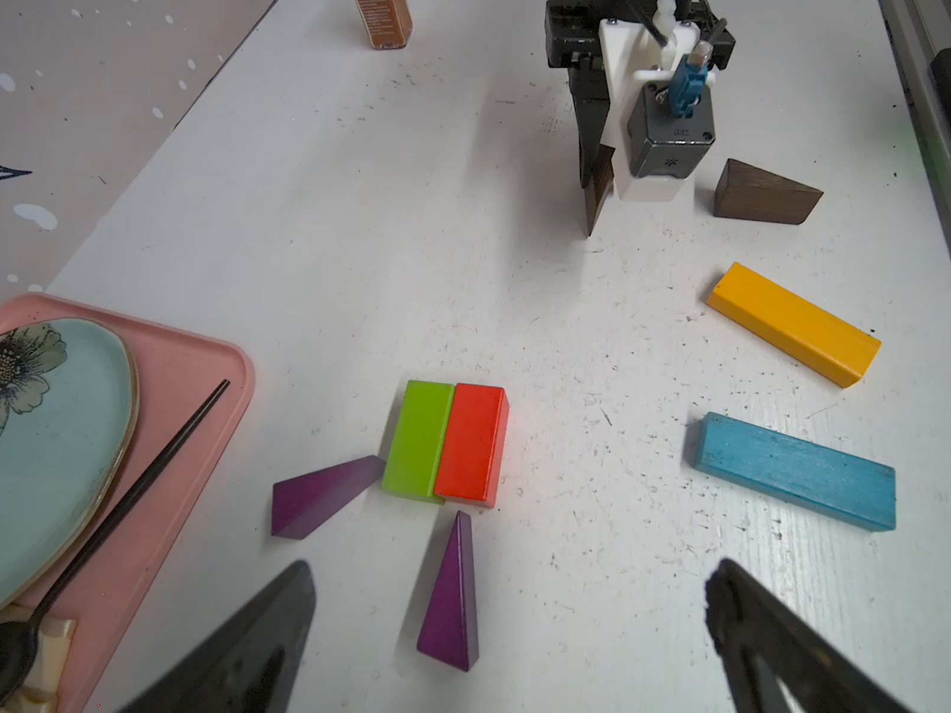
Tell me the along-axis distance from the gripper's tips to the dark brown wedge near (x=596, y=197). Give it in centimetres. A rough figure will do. I'd say 24 centimetres.
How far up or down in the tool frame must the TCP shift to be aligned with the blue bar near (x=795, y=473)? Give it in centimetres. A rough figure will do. The TCP, moving up or down in the end effector's frame to center on the blue bar near (x=795, y=473), needs to go 6 centimetres down.
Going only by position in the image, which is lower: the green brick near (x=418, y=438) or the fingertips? In the image, the fingertips appear lower than the green brick near (x=418, y=438).
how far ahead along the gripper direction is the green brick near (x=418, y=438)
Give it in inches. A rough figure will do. About 5 inches, forward only.
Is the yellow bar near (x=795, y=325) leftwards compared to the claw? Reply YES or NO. NO
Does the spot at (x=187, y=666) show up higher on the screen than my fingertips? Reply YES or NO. NO.
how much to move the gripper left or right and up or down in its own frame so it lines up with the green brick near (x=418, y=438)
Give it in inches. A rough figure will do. The in-plane displacement from the gripper axis to the green brick near (x=418, y=438) amounts to 2 inches to the left and 2 inches down.
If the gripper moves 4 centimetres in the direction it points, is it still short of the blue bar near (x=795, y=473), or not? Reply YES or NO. YES
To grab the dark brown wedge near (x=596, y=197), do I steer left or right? Right for the dark brown wedge near (x=596, y=197).
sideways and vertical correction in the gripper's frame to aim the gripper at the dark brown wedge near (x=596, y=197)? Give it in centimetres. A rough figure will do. Move 6 centimetres to the right and 5 centimetres up.
